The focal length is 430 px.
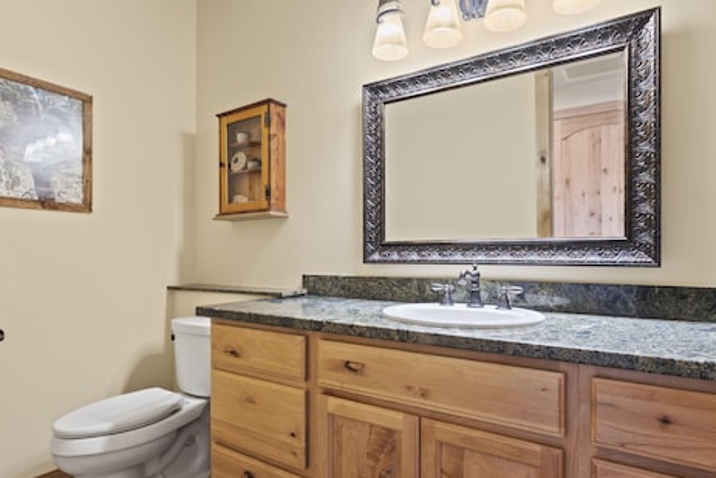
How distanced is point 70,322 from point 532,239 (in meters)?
2.14

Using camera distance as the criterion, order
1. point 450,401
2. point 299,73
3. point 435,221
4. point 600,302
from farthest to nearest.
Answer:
point 299,73 > point 435,221 > point 600,302 > point 450,401

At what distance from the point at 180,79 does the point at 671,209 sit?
8.52ft

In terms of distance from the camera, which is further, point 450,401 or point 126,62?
point 126,62

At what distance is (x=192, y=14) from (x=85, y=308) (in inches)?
72.3

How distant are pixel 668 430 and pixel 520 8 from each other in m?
1.32

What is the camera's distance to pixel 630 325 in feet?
3.78

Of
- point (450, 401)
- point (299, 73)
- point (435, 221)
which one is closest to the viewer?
point (450, 401)

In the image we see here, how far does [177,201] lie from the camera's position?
261 centimetres

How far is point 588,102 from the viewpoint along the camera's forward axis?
4.51 ft

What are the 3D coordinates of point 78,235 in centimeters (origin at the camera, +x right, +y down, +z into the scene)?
(-136, -1, 217)

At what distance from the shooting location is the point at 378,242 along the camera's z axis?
1.86 m

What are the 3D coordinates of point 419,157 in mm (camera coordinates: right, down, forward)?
(261, -340, 1773)

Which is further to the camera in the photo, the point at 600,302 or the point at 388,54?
the point at 388,54

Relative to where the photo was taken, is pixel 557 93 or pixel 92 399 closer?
pixel 557 93

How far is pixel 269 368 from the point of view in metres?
1.45

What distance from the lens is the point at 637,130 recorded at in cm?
128

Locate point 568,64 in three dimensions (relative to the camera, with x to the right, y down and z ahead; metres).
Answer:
(0.71, -0.59, 1.41)

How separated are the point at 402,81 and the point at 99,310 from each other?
6.14 feet

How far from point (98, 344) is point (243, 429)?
3.82ft

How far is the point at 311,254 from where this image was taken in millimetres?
2109

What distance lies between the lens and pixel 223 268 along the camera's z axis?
2.54 meters

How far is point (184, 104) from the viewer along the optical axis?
2671mm
